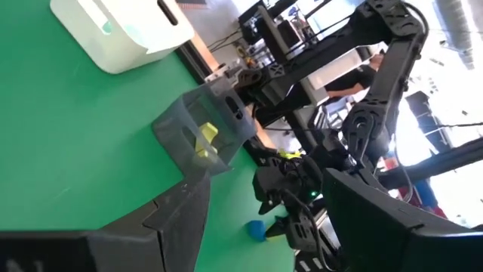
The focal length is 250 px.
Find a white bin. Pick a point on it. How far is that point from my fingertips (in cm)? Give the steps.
Where the fingertips would meet: at (266, 181), depth ~ 11.0 cm
White bin: at (126, 32), depth ~ 31.0 cm
Ahead = object depth - fingertip depth = 31.0 - 11.0 = 20.0 cm
Right of the fingertips ~ -16.0 cm
Down from the fingertips ~ -15.4 cm
Distance = sqrt(ahead**2 + right**2 + down**2) = sqrt(20.0**2 + (-16.0)**2 + (-15.4)**2) = 29.9 cm
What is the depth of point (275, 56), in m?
0.99
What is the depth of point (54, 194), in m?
0.24
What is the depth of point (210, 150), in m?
0.36
